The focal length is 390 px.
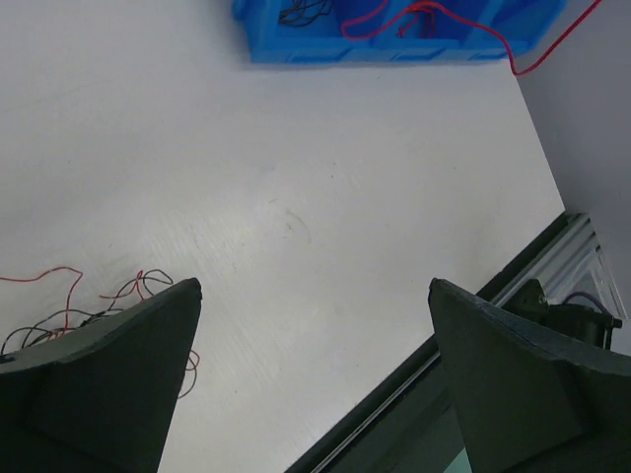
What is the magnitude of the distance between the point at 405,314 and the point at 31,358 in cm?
48.1

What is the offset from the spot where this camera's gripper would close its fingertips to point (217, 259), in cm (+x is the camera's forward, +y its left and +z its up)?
(25.5, 10.3, -0.1)

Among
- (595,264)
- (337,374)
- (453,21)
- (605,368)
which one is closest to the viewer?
(605,368)

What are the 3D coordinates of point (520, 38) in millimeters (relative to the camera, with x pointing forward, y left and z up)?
(587, -310, 313)

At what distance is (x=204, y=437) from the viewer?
38.9 centimetres

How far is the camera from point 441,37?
53.2 centimetres

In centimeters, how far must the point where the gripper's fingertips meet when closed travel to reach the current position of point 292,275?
29.5

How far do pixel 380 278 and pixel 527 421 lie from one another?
42.1 centimetres

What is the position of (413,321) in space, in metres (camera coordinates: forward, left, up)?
(0.523, -0.129, -0.107)

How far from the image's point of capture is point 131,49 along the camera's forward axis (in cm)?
37.3

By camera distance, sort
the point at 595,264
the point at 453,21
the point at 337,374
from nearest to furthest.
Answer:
the point at 337,374
the point at 453,21
the point at 595,264

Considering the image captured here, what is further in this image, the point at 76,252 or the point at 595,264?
the point at 595,264

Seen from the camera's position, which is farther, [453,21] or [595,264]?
[595,264]

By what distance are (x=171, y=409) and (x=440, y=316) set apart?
94 millimetres

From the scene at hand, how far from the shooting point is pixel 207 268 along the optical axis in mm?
399

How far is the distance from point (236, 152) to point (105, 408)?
0.363 meters

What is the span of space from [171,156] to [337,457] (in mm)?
392

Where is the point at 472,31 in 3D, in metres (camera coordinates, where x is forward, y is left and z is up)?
(0.495, -0.200, 0.274)

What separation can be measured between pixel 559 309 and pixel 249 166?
435 mm

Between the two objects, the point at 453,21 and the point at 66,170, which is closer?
the point at 66,170

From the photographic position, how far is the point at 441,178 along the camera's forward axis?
55.9 centimetres

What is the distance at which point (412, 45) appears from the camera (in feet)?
1.549

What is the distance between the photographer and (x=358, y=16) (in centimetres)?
44.9

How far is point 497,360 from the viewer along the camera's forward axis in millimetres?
93

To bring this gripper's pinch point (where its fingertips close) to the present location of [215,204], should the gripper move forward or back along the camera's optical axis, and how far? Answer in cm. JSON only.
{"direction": "forward", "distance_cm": 25.6}

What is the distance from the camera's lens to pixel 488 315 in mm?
102

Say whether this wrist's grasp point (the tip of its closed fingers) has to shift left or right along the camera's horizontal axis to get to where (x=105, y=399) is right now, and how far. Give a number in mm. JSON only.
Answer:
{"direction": "left", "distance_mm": 45}
